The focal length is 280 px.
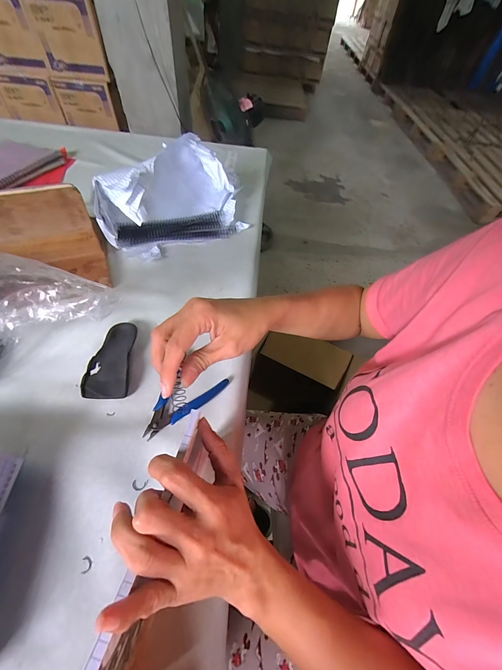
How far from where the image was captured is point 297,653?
0.684 feet

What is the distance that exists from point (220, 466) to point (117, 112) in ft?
5.49

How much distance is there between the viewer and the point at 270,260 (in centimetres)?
172.9

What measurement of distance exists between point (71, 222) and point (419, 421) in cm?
55.0

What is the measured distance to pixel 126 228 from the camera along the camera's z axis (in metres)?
0.57

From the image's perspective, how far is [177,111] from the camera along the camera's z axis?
124.7 centimetres

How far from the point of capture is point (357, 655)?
0.699 ft

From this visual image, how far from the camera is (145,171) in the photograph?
50.7cm

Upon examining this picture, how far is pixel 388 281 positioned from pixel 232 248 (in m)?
0.34

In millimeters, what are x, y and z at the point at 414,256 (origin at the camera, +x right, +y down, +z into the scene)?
(1029, -494, 1784)

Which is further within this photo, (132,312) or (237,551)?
(132,312)

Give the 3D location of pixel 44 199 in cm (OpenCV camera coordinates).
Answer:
(-31.4, -20.6, 43.2)

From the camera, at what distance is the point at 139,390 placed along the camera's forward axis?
39.2 cm

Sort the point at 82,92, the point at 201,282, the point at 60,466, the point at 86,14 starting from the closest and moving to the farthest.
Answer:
1. the point at 60,466
2. the point at 201,282
3. the point at 86,14
4. the point at 82,92

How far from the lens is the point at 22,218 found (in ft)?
1.43

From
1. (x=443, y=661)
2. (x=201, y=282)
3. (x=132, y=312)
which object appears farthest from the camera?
(x=201, y=282)

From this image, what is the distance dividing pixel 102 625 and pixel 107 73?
1.76 m

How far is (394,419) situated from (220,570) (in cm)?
17.3

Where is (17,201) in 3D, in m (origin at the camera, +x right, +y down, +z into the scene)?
(-0.346, -0.198, 0.421)

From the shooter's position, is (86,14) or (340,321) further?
(86,14)

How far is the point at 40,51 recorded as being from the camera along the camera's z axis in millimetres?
1181

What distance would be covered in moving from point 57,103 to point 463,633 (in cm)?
202.1

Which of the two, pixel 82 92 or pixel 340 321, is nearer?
pixel 340 321
